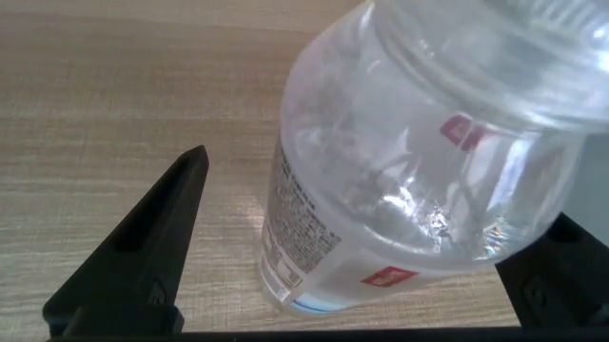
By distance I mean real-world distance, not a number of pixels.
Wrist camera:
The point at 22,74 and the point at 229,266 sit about 19.8 cm from each other.
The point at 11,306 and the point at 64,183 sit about 6.6 cm from each other.
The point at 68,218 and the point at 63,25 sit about 16.6 cm from each other.
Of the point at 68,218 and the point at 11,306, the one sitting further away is the point at 68,218.
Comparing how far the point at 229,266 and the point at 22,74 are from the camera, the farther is the point at 22,74.
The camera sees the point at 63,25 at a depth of 23.7 cm.
